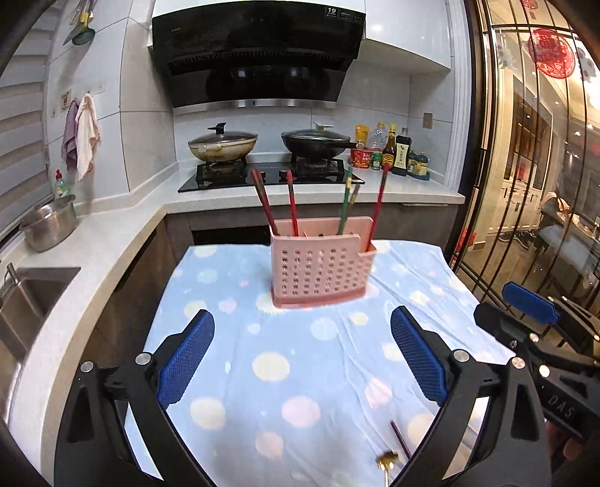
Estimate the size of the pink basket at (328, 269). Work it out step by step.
Real size ≈ 15.9 cm
Opposite edges: (321, 218), (325, 304)
Apparent size = √((325 - 321)² + (304 - 218)²) = 86 px
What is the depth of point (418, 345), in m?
0.08
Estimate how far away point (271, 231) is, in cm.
35.6
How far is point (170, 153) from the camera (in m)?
1.05
